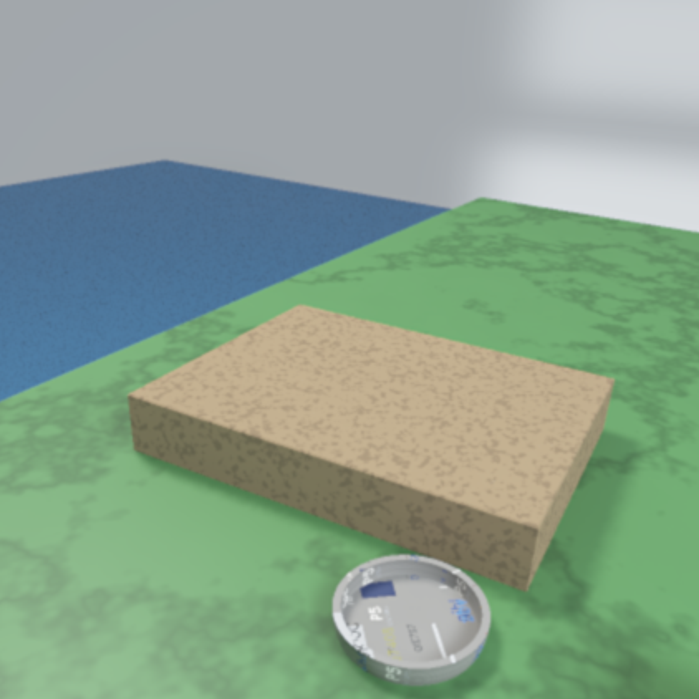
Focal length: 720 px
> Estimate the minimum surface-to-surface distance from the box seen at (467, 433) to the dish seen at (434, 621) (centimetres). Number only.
1.2
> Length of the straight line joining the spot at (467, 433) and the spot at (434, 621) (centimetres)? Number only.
10.7
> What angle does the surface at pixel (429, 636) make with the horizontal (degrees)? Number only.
0
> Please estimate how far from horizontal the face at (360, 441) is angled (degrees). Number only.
0
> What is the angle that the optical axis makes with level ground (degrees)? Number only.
23
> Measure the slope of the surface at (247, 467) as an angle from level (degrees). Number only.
90
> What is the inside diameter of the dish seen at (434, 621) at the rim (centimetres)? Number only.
5.8
